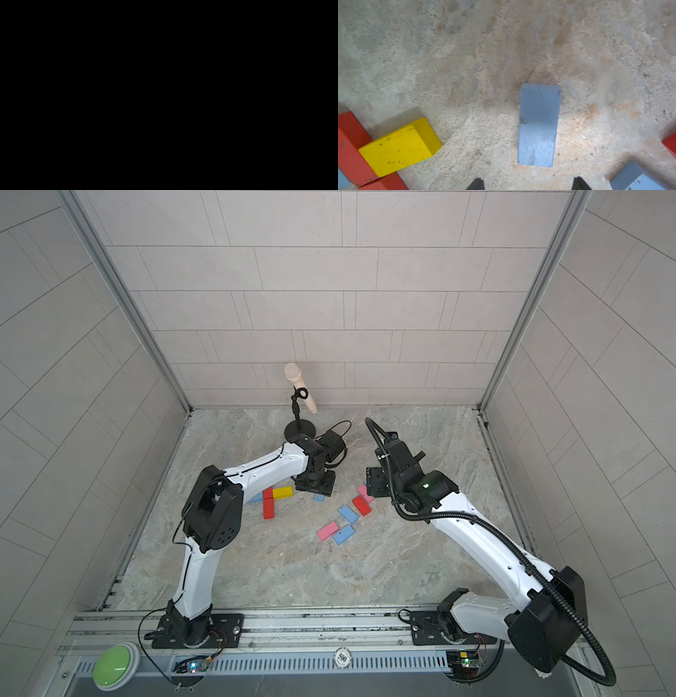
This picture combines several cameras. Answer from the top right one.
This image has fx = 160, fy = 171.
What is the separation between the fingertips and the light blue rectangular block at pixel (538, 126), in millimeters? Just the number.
33
